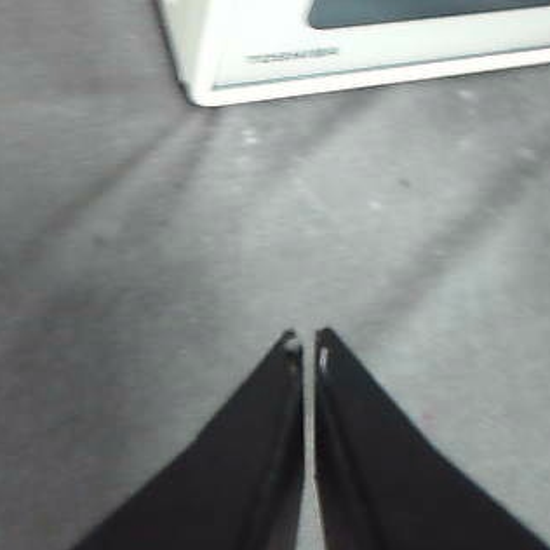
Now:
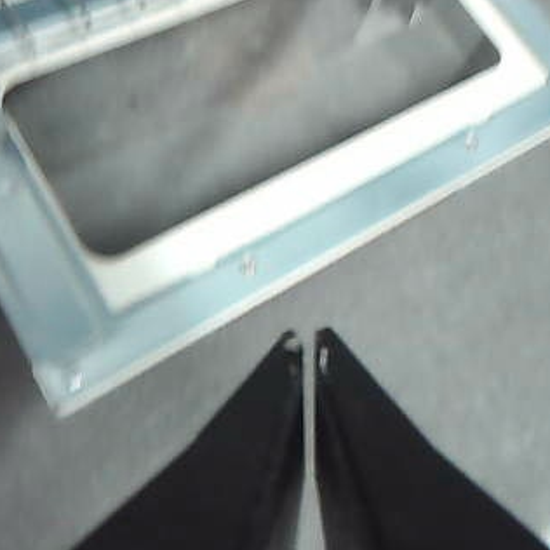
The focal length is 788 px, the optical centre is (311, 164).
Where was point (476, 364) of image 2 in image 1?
out of view
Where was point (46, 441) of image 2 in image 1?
hidden
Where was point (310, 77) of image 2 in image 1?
out of view
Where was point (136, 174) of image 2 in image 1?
[398, 253]
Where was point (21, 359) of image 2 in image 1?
hidden
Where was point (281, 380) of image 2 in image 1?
on the gripper
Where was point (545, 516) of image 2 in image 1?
out of view
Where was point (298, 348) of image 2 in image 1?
on the gripper
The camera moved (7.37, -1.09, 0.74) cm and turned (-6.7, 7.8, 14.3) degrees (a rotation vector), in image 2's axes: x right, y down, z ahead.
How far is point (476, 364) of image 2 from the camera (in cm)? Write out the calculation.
Match in image 1: out of view, so can't triangulate
Depth ≈ 35.6 cm
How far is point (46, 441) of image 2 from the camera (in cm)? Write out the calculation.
Match in image 1: hidden, so can't triangulate
Depth ≈ 30.1 cm
